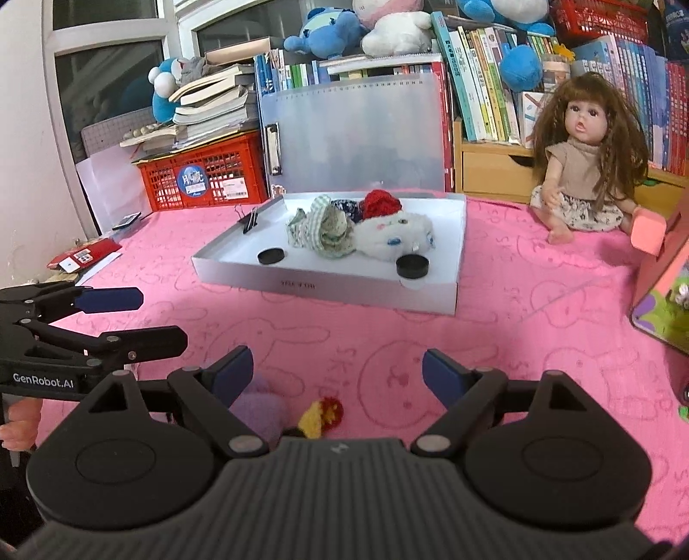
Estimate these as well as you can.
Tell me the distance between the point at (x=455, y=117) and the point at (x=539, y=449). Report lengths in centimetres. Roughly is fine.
53 centimetres
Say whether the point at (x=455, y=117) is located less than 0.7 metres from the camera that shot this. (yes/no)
Yes
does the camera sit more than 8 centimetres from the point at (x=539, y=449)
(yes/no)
No
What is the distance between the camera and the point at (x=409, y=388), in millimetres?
204 millimetres
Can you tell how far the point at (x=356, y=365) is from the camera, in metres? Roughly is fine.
0.23 metres
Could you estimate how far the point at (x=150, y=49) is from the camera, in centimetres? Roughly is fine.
63 centimetres
